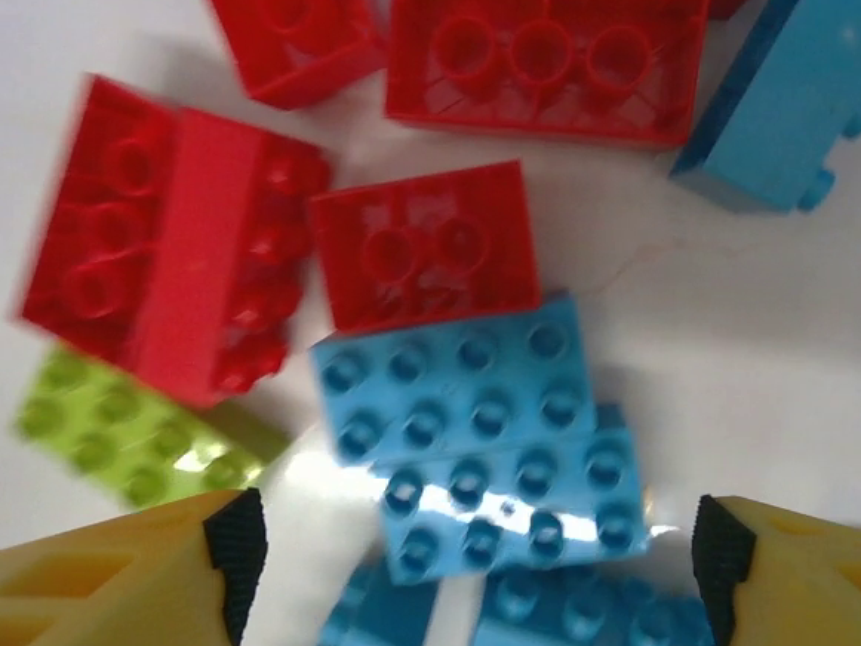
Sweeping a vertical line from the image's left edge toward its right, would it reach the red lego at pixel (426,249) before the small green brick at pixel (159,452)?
no
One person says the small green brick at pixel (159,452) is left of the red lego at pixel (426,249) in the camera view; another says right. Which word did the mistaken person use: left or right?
right
